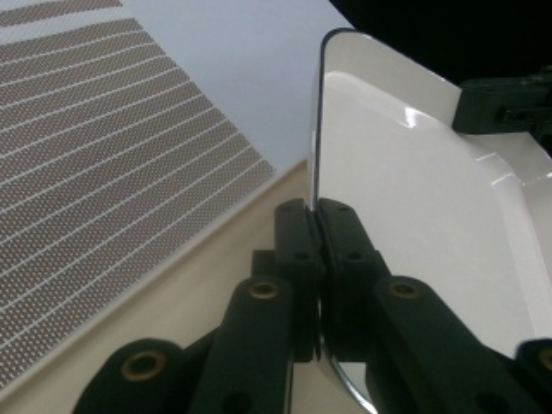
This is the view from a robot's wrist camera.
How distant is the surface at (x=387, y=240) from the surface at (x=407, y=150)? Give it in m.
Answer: 0.066
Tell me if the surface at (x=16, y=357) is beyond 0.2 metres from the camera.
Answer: no
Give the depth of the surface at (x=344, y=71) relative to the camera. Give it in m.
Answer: 0.218
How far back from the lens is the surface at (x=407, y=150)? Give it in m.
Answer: 0.215
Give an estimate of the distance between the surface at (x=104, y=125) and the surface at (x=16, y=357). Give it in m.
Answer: 0.128
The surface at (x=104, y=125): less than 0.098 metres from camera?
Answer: no
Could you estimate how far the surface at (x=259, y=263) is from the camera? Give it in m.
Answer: 0.087
